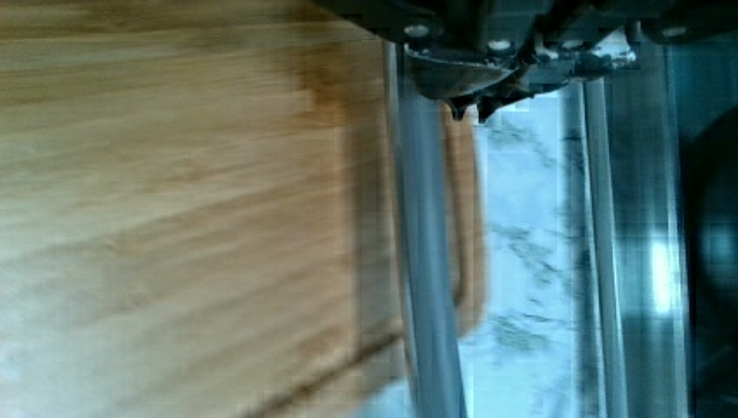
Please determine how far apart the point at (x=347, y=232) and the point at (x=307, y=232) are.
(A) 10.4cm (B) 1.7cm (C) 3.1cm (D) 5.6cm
(B)
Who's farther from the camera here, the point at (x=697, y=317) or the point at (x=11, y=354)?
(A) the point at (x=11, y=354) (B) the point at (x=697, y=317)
(B)
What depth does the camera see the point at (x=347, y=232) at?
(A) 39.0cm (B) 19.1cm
(B)
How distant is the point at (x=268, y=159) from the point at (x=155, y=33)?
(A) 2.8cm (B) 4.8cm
(B)
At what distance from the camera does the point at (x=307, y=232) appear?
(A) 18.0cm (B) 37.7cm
(A)
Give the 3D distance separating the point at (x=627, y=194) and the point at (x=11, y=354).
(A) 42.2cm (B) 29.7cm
(B)
